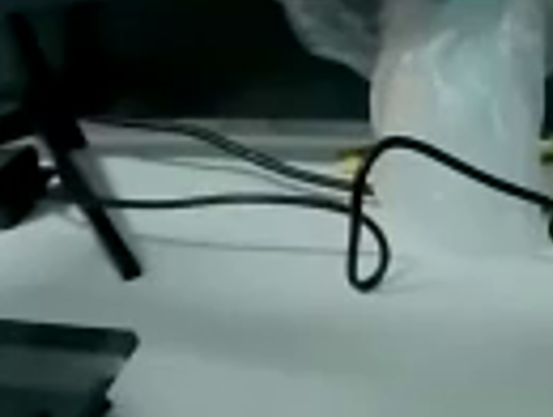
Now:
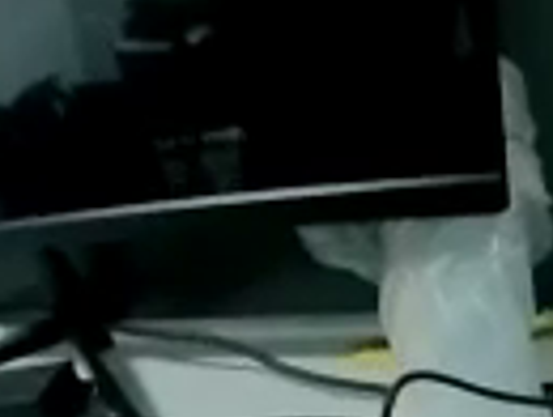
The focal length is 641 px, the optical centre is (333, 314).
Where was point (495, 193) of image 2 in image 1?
out of view
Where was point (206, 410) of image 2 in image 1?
[166, 190]
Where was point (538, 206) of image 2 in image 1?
out of view
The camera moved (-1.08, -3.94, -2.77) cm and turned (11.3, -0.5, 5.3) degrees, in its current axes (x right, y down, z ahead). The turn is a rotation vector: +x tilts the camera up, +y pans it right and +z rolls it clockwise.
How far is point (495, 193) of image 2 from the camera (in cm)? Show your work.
Match in image 1: out of view, so can't triangulate
Depth: about 25.2 cm
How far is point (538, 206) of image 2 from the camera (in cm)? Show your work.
Match in image 1: out of view, so can't triangulate
Depth: about 30.1 cm
